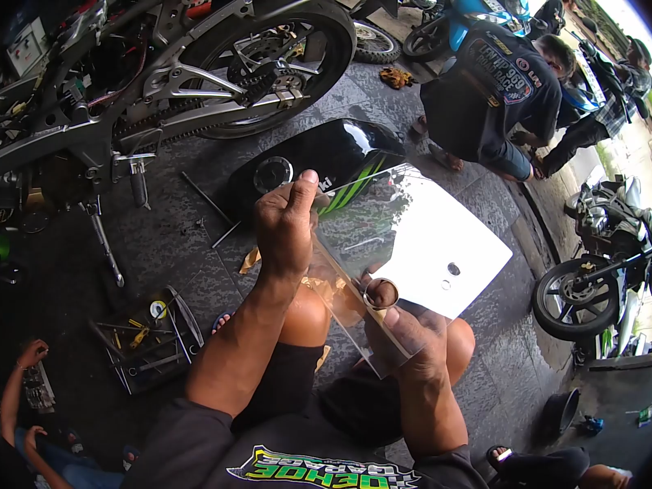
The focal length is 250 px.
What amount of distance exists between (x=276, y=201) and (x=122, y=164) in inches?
17.31

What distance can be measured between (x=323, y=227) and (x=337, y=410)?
0.543 metres

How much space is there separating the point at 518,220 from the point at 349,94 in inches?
42.44

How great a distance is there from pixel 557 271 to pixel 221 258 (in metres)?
1.580

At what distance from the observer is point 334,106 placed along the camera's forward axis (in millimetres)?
956

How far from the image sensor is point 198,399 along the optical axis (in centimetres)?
24.7

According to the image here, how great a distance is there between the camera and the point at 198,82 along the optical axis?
1.452 ft

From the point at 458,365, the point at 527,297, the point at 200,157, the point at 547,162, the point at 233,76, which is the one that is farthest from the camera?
the point at 547,162

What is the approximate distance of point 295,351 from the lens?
0.323m

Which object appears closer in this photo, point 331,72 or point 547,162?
point 331,72

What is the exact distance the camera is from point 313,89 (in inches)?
29.94

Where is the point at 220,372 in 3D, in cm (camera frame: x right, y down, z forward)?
(-12.5, 15.1, 24.9)

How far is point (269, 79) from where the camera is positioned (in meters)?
0.396

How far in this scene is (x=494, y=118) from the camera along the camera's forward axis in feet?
2.044

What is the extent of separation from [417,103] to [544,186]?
4.053 feet

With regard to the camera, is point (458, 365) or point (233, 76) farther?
point (233, 76)

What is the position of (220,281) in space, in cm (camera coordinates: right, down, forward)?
(-31.1, 11.0, 69.1)

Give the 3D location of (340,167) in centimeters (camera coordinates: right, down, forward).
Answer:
(3.9, -21.5, 68.1)

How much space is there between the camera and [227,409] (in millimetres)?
260

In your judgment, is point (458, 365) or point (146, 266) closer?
point (458, 365)

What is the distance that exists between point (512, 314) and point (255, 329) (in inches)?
44.75

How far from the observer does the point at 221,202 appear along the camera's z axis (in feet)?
2.457

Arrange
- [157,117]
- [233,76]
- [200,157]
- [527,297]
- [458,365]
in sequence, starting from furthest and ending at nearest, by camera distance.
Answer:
[527,297] > [200,157] > [233,76] > [157,117] > [458,365]
